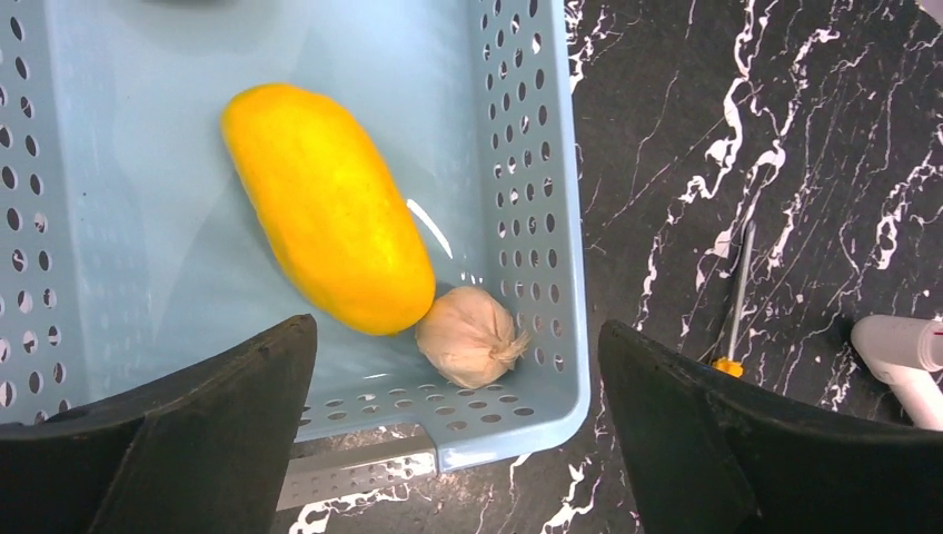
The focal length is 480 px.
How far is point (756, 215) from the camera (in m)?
0.325
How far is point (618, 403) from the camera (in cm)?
13.2
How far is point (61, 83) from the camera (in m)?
0.202
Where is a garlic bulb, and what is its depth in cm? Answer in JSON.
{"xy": [466, 339], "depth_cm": 21.4}
